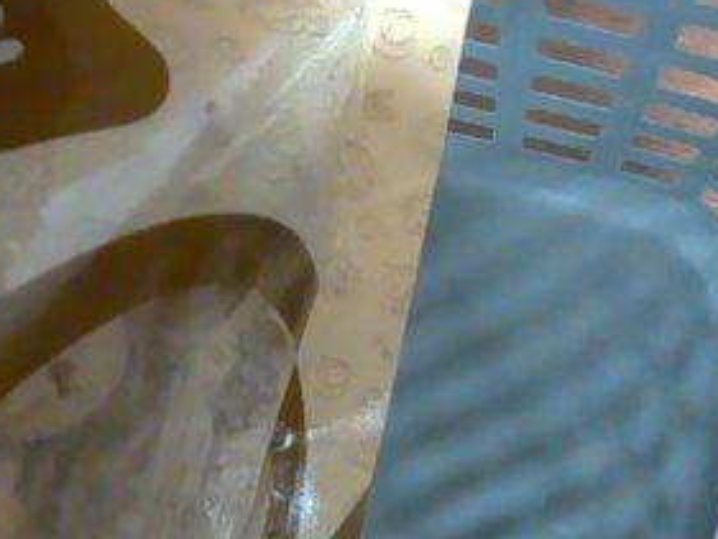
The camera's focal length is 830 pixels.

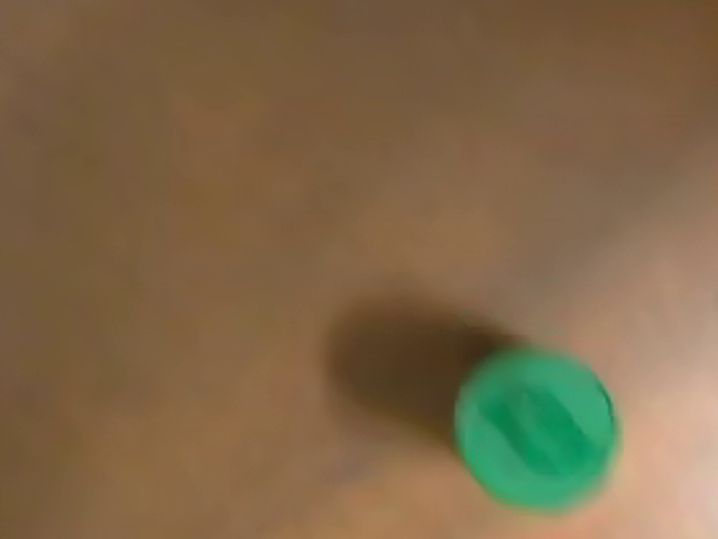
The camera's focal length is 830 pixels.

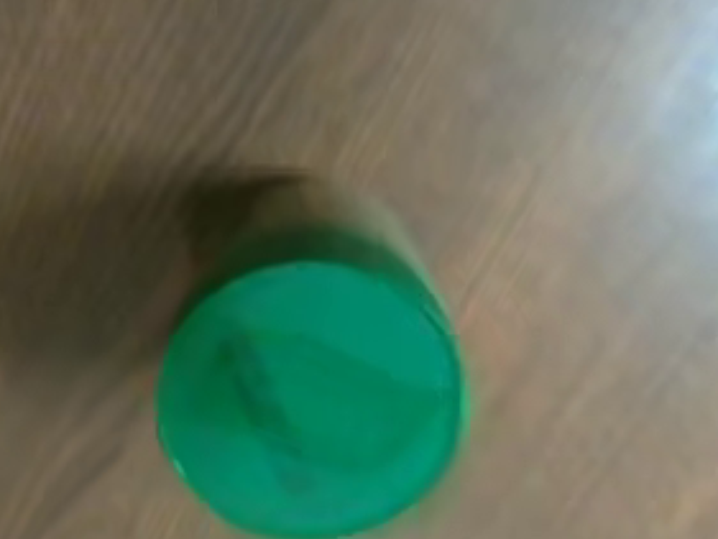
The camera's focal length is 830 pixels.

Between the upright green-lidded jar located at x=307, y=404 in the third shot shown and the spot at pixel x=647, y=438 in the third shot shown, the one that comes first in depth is the upright green-lidded jar located at x=307, y=404 in the third shot shown.
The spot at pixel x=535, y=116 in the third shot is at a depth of 24.2 centimeters.
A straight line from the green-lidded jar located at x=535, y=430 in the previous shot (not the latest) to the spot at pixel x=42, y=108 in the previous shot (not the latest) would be 31.8 centimeters long.
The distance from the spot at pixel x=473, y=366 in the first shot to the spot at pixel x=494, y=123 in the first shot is 9.5 centimeters.
